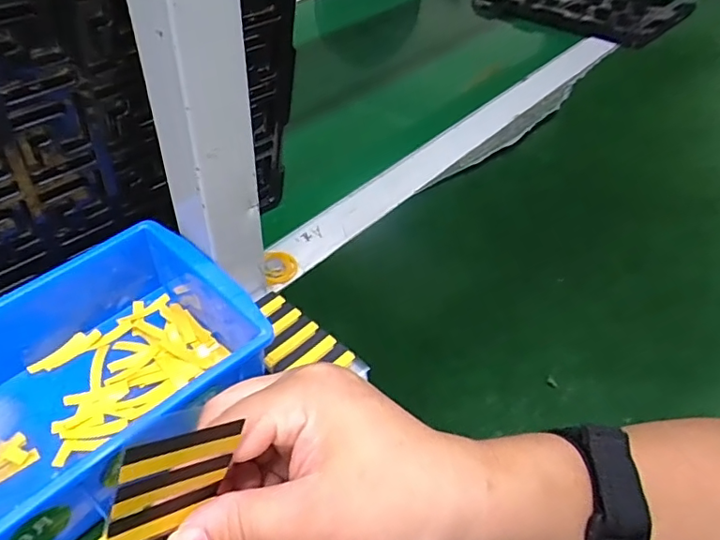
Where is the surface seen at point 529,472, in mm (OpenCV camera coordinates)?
(63, 75, 207)

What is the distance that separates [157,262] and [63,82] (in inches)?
5.32

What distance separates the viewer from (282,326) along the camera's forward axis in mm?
364

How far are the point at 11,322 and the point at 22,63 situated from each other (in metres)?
0.17

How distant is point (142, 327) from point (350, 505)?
235 mm

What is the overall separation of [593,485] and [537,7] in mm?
805

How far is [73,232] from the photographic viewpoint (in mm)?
342

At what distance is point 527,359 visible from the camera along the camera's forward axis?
37.4cm

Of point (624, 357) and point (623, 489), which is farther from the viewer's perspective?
point (624, 357)

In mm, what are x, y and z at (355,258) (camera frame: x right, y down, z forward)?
(-4, -9, 435)

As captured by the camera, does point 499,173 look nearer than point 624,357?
No

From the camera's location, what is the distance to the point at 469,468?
19.9 centimetres

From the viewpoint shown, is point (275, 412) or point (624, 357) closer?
point (275, 412)

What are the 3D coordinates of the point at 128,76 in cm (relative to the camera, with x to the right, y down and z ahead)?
(-13.0, -10.9, 29.7)

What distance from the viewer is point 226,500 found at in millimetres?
190

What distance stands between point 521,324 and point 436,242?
0.312ft

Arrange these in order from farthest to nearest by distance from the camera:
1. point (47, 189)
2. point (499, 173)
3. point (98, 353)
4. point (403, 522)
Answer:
point (499, 173) > point (98, 353) > point (47, 189) > point (403, 522)

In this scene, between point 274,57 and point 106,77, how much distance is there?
0.399 feet

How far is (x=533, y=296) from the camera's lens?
415 millimetres

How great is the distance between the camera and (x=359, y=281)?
1.358 feet

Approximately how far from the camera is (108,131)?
313mm

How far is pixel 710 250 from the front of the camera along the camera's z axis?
0.44m

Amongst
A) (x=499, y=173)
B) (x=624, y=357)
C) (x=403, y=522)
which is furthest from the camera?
(x=499, y=173)
